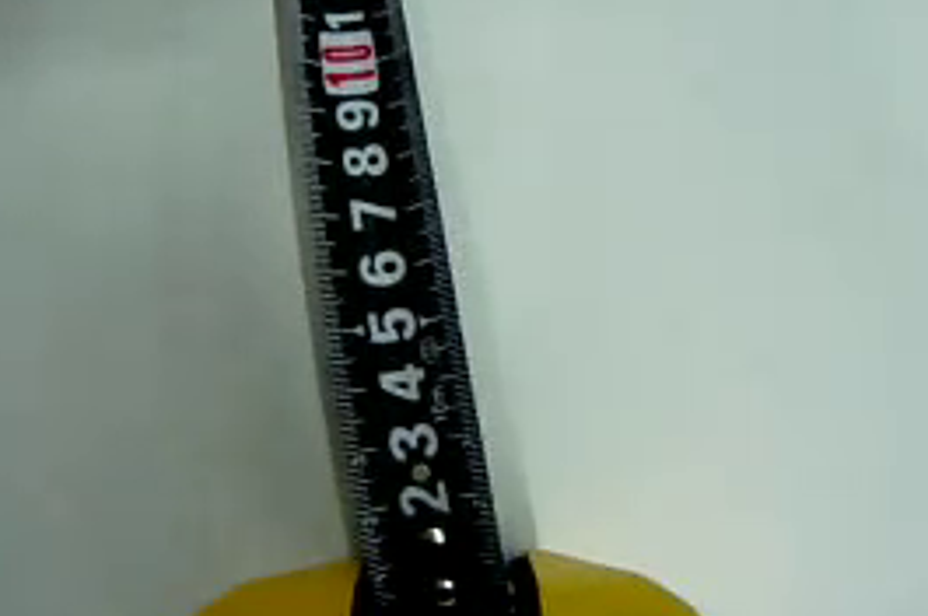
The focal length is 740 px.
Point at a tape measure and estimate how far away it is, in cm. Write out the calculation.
Pixel: (379, 274)
Edge pixels: (304, 229), (435, 205)
Size in the image = sqrt((435 - 304)^2 + (229 - 205)^2) = 133 px
True size ≈ 2.3 cm
Depth = focal length * true size / size in the image = 740 * 2.3 / 133 = 12.8 cm
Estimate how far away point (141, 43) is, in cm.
15.2
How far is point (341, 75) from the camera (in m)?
0.13
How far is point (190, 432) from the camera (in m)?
0.13
